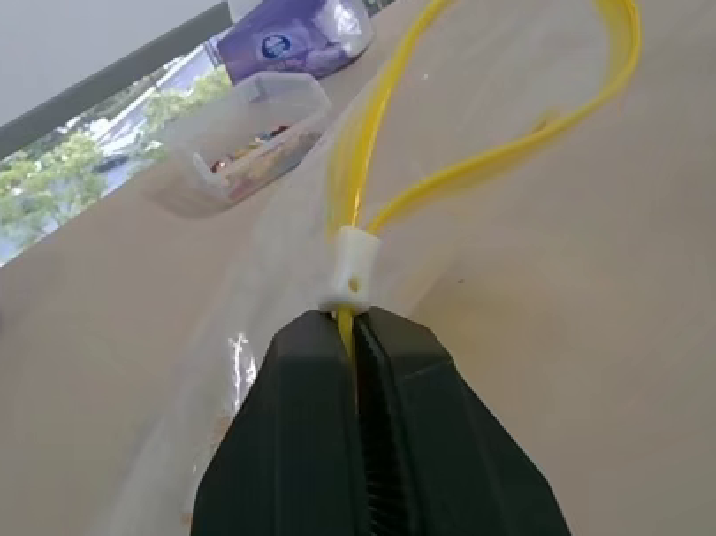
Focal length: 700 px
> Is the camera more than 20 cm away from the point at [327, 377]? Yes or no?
no
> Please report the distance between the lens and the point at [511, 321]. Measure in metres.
The point at [511, 321] sits about 0.236 m away.
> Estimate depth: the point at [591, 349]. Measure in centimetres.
Around 21.5 cm.
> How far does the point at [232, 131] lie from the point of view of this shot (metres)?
0.501 m.
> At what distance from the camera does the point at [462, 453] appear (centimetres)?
6.7 cm, roughly.
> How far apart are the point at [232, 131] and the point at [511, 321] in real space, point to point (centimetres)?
Close to 32.2 cm.
